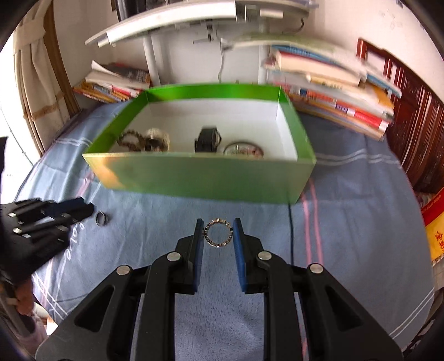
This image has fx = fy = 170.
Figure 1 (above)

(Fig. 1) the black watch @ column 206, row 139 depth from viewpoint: 8 inches
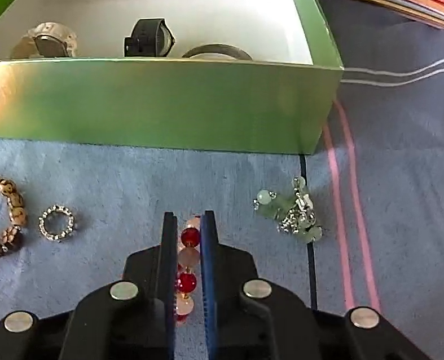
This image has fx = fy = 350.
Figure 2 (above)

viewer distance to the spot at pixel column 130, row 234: 8 inches
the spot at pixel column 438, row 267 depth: 7 inches
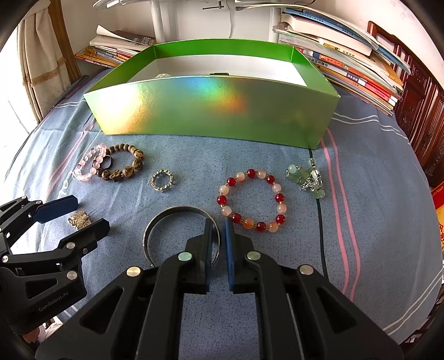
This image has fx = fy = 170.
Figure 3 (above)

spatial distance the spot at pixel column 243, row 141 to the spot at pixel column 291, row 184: 3 inches
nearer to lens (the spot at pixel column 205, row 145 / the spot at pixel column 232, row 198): The spot at pixel column 232, row 198
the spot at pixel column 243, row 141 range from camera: 7 inches
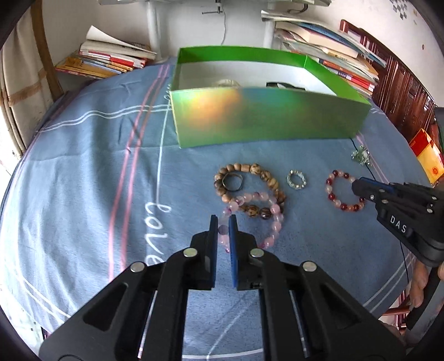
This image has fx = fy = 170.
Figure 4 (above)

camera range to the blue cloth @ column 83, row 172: 7 inches
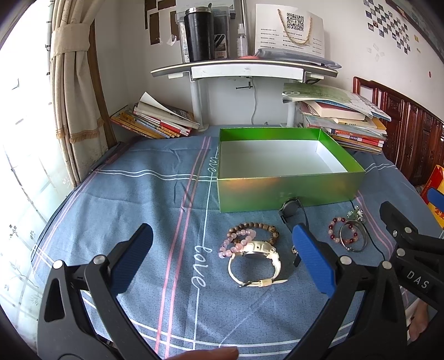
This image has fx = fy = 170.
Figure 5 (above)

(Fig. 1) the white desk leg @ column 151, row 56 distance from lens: 16 inches
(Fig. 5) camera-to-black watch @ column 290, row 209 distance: 10 inches
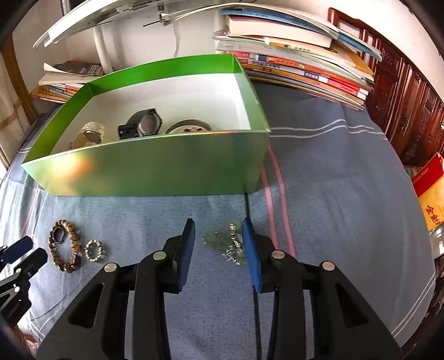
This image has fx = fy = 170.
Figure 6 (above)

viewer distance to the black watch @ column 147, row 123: 7 inches
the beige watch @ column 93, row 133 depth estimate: 7 inches
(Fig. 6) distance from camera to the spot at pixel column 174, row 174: 5 inches
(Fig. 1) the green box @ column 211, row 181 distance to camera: 7 inches
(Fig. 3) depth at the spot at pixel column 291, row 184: 6 inches
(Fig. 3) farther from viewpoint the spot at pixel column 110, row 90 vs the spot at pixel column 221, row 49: The spot at pixel column 221, row 49
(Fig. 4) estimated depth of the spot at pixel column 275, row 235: 5 inches
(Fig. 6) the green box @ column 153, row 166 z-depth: 5 inches
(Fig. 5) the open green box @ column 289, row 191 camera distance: 10 inches
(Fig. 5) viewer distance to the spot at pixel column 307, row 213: 11 inches
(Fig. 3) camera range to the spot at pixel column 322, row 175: 6 inches
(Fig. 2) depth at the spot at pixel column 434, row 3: 12 inches
